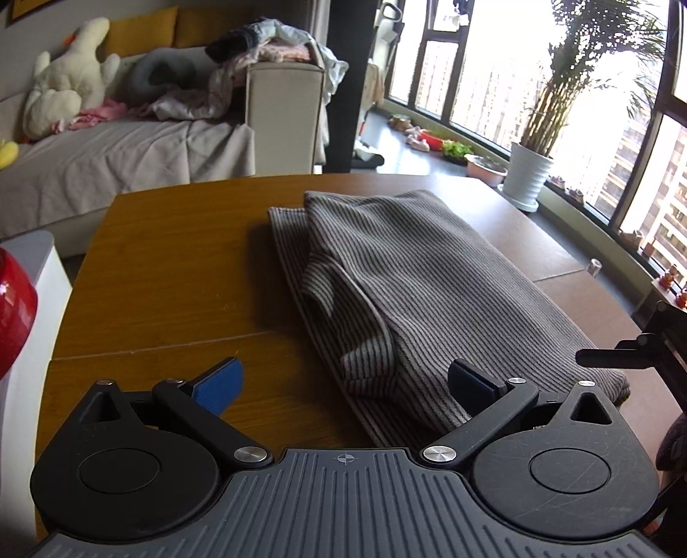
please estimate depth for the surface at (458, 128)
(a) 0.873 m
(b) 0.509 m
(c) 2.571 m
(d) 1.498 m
c
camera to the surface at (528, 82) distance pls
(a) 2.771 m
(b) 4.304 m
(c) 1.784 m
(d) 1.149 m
c
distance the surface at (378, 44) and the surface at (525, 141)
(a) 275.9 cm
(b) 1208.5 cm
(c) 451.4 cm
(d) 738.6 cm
a
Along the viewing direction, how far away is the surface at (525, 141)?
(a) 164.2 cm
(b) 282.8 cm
a
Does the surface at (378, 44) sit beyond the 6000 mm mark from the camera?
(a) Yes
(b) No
b
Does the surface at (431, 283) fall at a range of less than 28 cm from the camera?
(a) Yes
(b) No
a
